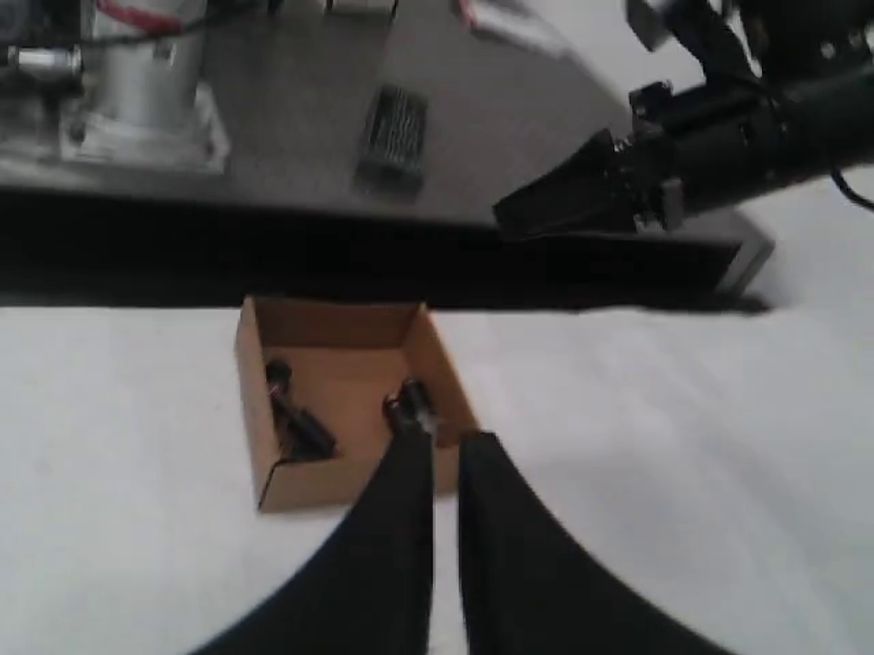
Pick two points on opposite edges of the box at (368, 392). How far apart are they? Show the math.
Physical size ≈ 16.7 cm
Endpoints: (243, 407), (459, 382)
Size in the image = √((459 − 243)² + (407 − 382)²) = 217 px
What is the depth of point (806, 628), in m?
0.549
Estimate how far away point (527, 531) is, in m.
0.083
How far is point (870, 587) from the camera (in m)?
0.623
